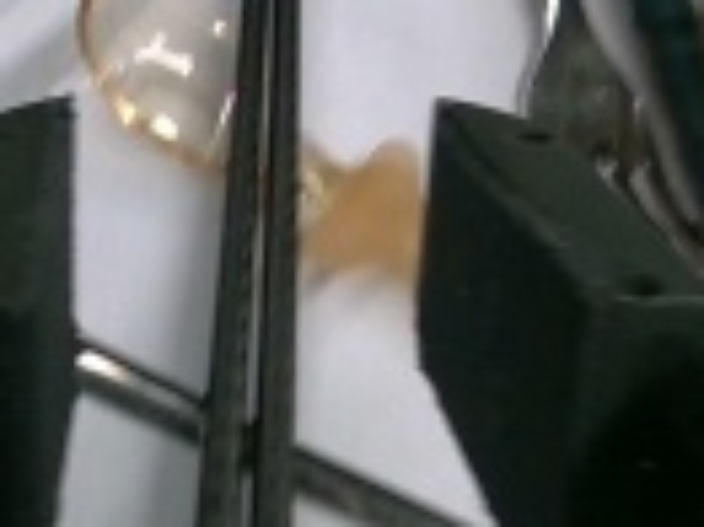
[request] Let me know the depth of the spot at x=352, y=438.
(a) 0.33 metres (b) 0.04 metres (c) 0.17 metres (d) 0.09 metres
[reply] (c) 0.17 metres
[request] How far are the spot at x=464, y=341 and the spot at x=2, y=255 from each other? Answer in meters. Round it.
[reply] 0.04 metres.
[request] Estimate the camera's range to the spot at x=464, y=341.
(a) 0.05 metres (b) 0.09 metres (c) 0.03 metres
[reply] (b) 0.09 metres
